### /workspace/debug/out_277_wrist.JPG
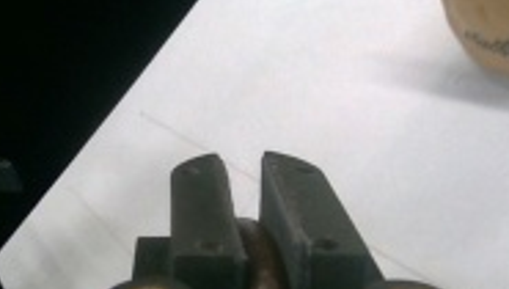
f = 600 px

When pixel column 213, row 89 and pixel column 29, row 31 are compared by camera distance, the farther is pixel column 29, row 31.
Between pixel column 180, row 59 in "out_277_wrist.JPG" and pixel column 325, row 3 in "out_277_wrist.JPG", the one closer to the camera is pixel column 325, row 3 in "out_277_wrist.JPG".
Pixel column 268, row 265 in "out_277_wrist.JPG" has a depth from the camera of 91 millimeters.
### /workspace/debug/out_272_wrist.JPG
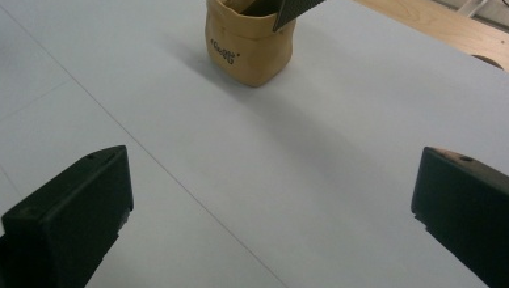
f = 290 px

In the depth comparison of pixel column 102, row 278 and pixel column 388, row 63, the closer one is pixel column 102, row 278.
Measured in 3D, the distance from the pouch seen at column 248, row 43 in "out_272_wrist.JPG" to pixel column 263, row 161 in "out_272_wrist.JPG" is 97 millimeters.
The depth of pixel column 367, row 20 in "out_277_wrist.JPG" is 412 millimeters.
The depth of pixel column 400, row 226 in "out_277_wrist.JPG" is 302 millimeters.
